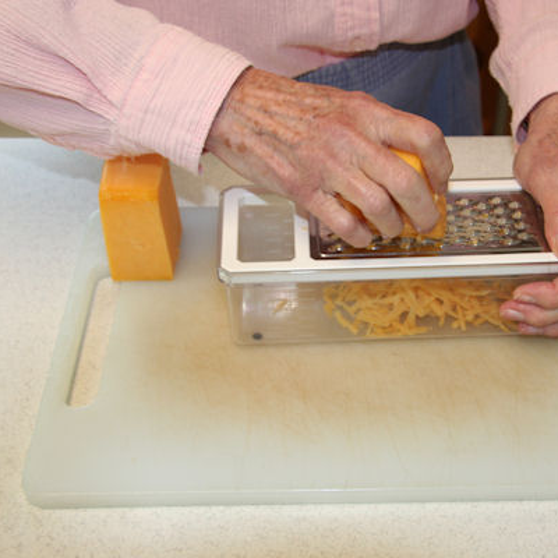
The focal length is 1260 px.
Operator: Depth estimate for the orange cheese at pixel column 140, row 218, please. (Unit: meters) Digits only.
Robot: 0.883
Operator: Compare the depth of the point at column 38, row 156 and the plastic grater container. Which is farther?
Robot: point at column 38, row 156
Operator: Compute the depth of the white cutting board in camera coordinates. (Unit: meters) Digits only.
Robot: 0.848
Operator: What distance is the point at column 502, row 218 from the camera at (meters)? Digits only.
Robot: 0.873
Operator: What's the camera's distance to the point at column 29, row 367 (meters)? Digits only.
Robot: 0.876
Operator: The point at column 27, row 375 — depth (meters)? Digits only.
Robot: 0.871
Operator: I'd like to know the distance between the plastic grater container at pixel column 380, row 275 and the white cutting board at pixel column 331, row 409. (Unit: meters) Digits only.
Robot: 0.097
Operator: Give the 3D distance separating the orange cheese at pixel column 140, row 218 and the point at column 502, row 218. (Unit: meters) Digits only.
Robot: 0.254
